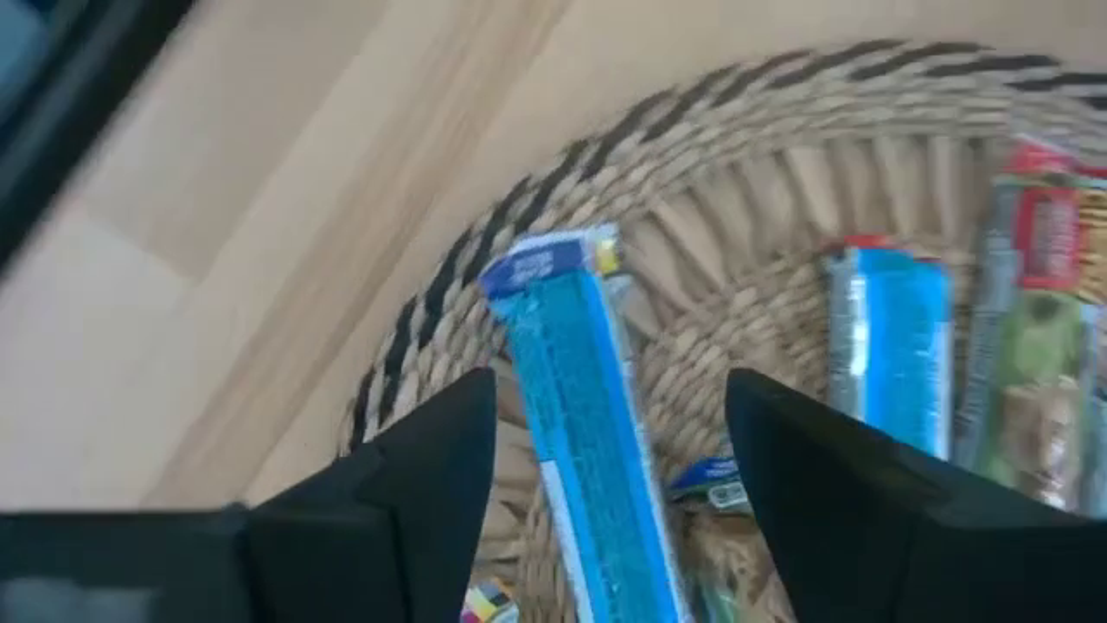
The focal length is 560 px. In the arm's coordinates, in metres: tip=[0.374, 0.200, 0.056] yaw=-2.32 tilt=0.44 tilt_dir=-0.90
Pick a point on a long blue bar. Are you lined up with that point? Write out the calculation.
Long blue bar: at (585, 416)
Spot straight below the gripper: (588, 391)
Gap right in the picture: about 0.000 m
Gap up in the picture: about -0.006 m
Picture right, in the arm's axes = (cos(yaw), sin(yaw)) = (cos(-2.32), sin(-2.32)) = (-0.681, -0.732)
Picture up, in the arm's axes = (-sin(yaw), cos(yaw)) = (0.732, -0.681)
Move = gap right * picture right + gap up * picture up = 0.000 * (-0.681, -0.732) + (-0.006) * (0.732, -0.681) = (-0.004, 0.004) m
New position = tip + move = (0.374, 0.200) + (-0.004, 0.004) = (0.370, 0.204) m
Distance to move = sqrt((-0.004)^2 + 0.004^2) = 0.006 m
Lined up (within 0.02 m)? 0.006 < 0.02, so yes
